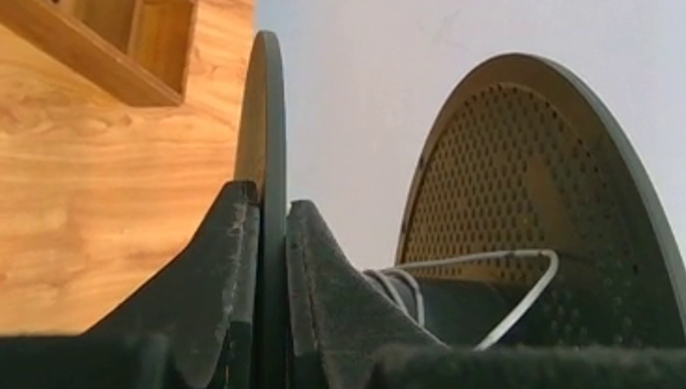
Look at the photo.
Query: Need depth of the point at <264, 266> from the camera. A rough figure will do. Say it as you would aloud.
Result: eleven centimetres
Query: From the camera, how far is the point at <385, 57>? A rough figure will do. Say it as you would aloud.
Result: ninety-three centimetres
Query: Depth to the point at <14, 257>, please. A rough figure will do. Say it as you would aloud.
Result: fifty-one centimetres
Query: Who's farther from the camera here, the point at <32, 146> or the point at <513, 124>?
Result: the point at <32, 146>
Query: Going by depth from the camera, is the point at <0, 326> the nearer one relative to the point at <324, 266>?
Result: no
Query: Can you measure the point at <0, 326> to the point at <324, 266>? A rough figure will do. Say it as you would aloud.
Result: forty-six centimetres
